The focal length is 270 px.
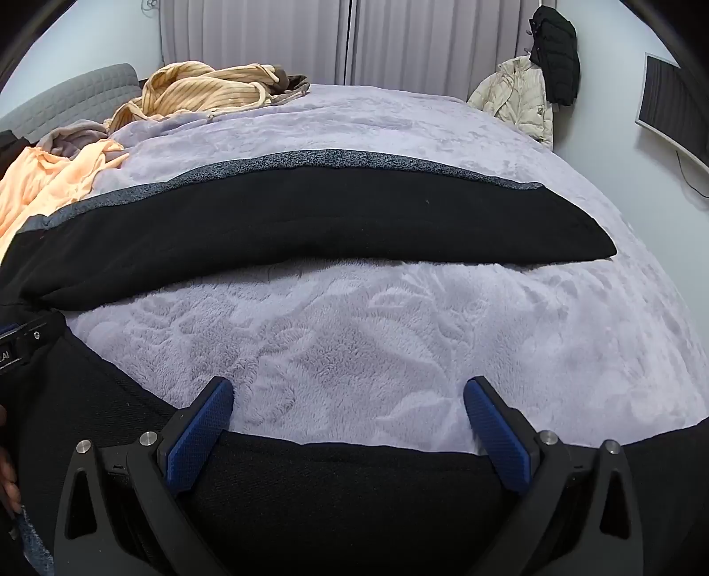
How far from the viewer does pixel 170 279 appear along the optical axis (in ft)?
0.423

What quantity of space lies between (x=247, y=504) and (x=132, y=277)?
0.140 m

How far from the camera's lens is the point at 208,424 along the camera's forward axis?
0.076 meters

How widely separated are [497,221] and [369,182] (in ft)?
0.350

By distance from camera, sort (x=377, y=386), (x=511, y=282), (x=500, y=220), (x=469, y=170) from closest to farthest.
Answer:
(x=377, y=386) < (x=511, y=282) < (x=500, y=220) < (x=469, y=170)

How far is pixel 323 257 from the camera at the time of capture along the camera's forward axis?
0.140 meters

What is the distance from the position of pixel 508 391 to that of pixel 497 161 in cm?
33.9

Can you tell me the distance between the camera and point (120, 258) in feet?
0.470

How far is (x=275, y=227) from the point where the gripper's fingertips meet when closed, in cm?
8.5

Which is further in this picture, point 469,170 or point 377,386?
point 469,170

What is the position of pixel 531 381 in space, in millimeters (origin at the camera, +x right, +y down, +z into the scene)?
(79, 34, 95)

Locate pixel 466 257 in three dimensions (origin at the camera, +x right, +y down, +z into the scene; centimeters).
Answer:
(6.7, -2.5, 14.3)

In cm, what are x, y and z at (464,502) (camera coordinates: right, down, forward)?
(3.5, 6.0, 6.0)

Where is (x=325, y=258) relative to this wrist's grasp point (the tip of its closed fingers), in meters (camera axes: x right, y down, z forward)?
(-0.013, -0.059, 0.012)

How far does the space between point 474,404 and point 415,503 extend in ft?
0.133

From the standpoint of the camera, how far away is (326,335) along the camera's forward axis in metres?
0.111

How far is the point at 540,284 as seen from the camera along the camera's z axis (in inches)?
5.16

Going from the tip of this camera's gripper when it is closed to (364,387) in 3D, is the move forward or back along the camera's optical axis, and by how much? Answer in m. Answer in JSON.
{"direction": "back", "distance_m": 0.032}

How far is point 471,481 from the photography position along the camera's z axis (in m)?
0.066

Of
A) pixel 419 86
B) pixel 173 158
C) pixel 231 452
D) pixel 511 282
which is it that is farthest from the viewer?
pixel 419 86

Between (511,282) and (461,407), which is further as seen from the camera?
(511,282)

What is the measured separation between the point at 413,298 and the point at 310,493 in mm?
92

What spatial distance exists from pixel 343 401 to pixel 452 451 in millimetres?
44

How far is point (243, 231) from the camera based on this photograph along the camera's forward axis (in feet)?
0.442

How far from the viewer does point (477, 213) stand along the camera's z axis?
18.3 cm

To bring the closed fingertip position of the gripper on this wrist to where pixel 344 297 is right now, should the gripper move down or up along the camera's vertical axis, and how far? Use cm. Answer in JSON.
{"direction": "up", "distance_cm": 3.8}

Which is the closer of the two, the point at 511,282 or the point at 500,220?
the point at 511,282
